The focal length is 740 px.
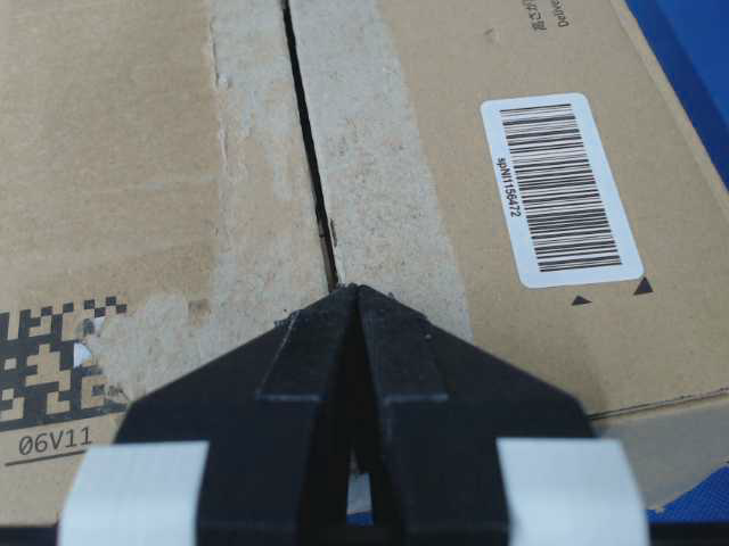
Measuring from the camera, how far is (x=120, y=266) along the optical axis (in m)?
0.177

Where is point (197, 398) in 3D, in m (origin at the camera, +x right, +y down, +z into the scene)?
(-0.022, 0.015, 0.099)

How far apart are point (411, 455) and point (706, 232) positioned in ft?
0.385

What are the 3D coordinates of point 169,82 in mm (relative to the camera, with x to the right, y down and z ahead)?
(-53, -56, 207)

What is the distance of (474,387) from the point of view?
0.329 ft

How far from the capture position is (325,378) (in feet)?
0.329

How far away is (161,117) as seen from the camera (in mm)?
201

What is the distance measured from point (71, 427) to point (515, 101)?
0.437 ft

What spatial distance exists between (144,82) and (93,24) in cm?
3.1

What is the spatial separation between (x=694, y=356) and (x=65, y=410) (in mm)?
134

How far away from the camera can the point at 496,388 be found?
3.91 inches

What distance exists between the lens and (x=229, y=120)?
0.652ft

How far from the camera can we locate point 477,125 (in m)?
0.190

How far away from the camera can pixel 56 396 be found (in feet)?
0.526

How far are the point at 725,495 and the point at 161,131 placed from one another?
215mm

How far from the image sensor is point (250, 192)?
18.7cm

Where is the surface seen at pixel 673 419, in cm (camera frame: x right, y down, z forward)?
(6.5, 2.8, 15.4)

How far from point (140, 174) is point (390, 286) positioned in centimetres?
7.4
